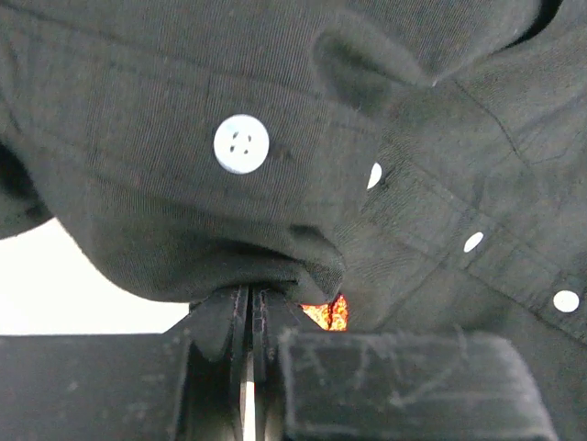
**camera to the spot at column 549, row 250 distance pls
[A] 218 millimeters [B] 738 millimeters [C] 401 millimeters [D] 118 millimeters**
[A] 218 millimeters

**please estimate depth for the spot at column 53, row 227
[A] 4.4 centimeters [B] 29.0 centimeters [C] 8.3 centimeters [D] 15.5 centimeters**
[D] 15.5 centimeters

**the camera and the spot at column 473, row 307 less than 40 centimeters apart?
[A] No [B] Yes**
[B] Yes

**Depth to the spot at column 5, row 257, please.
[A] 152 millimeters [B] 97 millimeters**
[A] 152 millimeters

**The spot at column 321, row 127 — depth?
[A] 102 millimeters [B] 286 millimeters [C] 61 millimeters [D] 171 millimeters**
[A] 102 millimeters

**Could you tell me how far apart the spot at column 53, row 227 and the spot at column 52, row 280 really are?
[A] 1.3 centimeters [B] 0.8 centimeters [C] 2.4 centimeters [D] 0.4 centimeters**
[C] 2.4 centimeters

